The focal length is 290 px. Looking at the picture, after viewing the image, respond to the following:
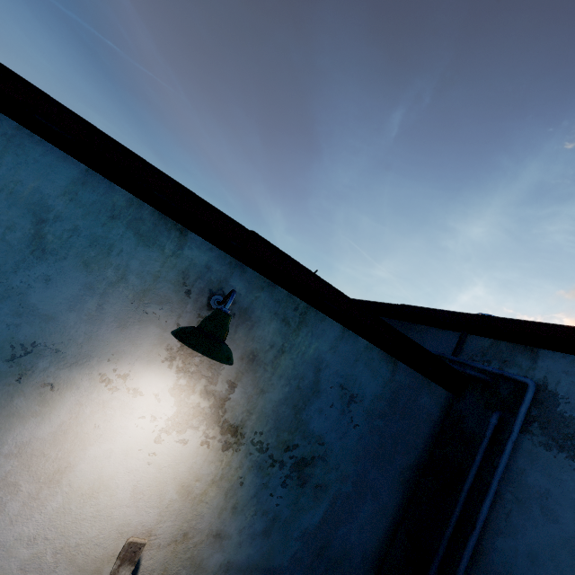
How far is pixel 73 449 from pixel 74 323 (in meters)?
0.93

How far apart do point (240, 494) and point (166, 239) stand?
2305 mm

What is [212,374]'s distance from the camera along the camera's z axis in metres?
2.44

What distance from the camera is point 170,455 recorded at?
2.34m

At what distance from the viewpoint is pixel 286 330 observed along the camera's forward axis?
105 inches

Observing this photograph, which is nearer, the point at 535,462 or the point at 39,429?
the point at 39,429

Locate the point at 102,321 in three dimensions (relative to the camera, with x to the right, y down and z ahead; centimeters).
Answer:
(-138, 25, 215)

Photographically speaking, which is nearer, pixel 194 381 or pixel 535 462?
pixel 194 381

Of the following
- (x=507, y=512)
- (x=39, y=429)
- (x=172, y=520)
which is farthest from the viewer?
(x=507, y=512)

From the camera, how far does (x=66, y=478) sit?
82.7 inches

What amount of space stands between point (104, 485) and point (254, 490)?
1216mm

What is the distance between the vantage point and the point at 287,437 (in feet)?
8.86

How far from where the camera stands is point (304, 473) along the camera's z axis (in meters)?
2.77

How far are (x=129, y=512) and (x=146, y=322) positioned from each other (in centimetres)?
149

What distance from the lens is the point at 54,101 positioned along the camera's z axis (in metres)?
1.93

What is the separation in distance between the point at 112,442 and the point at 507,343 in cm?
402

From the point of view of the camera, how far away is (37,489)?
6.70ft

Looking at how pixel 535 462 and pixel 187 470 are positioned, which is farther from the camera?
pixel 535 462

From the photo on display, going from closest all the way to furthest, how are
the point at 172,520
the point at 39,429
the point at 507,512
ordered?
the point at 39,429 → the point at 172,520 → the point at 507,512

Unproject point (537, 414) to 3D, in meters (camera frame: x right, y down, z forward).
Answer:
(2.36, 1.20, 2.71)

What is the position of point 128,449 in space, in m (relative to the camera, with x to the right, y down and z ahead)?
(-1.23, 1.26, 2.24)

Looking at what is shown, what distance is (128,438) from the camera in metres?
2.23

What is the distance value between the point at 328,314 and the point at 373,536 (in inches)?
98.4
